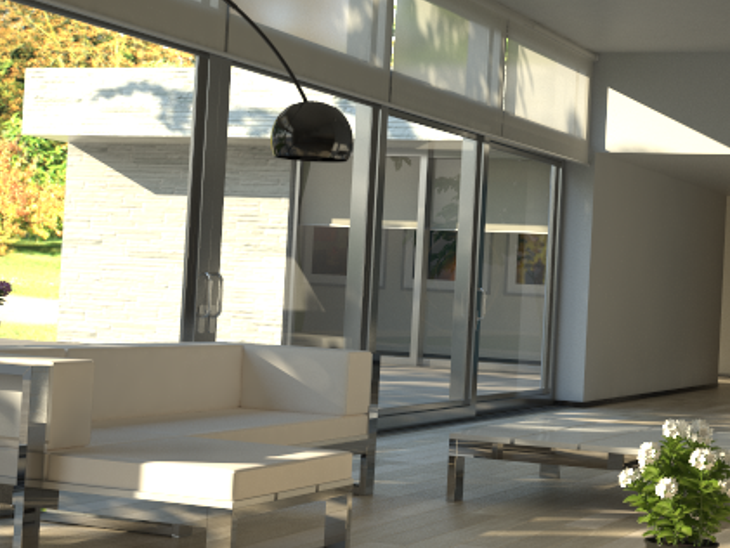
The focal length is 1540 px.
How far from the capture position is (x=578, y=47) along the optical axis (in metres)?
12.6

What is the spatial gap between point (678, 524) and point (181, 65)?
3.95 metres

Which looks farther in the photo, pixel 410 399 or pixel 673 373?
pixel 673 373

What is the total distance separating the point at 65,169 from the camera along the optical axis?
23.0 feet

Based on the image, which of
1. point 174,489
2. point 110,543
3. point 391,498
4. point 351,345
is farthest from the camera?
point 351,345

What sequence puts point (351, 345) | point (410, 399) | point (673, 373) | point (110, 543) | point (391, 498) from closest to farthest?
1. point (110, 543)
2. point (391, 498)
3. point (351, 345)
4. point (410, 399)
5. point (673, 373)

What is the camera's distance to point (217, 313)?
799 centimetres

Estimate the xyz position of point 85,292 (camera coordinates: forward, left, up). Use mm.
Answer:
(7164, 1252, -81)

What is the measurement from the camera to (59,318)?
701 centimetres

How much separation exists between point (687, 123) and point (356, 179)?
4.30 metres

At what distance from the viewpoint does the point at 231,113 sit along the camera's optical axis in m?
8.17

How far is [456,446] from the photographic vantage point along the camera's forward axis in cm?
687

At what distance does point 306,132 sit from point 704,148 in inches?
316

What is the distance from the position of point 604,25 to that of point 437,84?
6.80 ft

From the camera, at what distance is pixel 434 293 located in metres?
10.7

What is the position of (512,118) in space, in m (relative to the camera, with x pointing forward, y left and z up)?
(11.48, -1.11, 1.16)

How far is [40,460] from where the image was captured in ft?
16.3

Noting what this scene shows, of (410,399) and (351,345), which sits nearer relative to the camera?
(351,345)

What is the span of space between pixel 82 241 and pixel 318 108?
221 centimetres

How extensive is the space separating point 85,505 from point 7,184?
217cm

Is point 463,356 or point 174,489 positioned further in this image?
point 463,356

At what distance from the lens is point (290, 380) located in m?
6.87

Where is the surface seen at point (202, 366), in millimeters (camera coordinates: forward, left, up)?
(6711, 688, -396)
